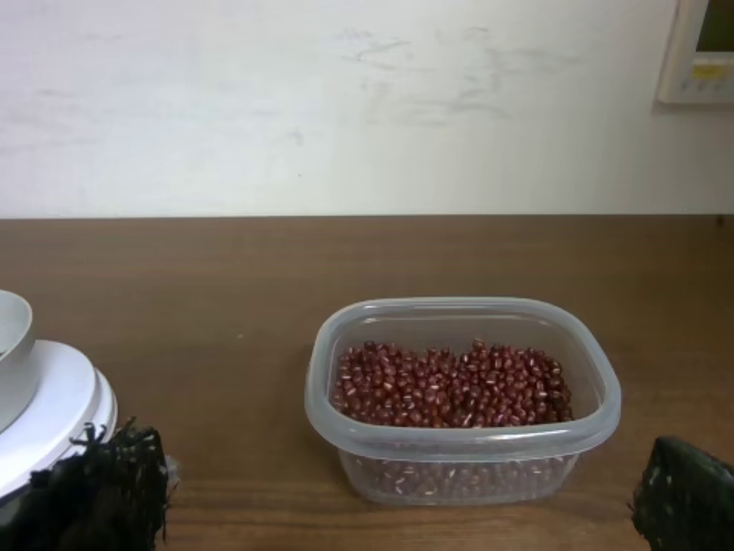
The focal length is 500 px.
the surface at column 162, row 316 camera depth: 45 cm
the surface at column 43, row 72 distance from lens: 56 cm
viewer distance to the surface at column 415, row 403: 28 cm
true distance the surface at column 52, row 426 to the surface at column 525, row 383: 27 cm
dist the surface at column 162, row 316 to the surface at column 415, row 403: 27 cm
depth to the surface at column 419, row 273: 50 cm
